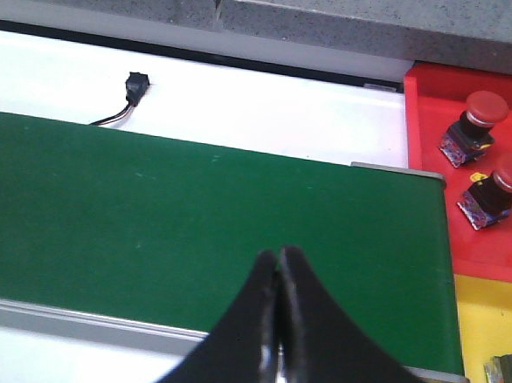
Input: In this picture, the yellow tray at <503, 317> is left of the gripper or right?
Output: right
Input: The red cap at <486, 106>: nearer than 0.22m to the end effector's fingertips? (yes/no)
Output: no
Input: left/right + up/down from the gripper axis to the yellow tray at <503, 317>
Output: right: 0.183m, down: 0.170m
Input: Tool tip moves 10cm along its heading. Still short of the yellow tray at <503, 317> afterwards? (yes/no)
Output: yes
